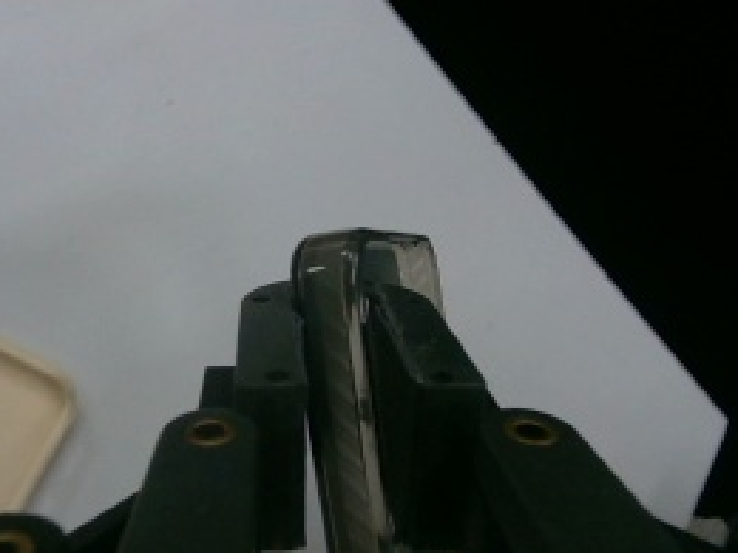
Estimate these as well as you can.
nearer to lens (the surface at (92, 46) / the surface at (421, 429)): The surface at (421, 429)
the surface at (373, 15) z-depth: 43.5cm
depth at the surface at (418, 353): 8.6cm
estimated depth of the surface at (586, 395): 38.1cm
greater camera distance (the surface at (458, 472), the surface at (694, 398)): The surface at (694, 398)
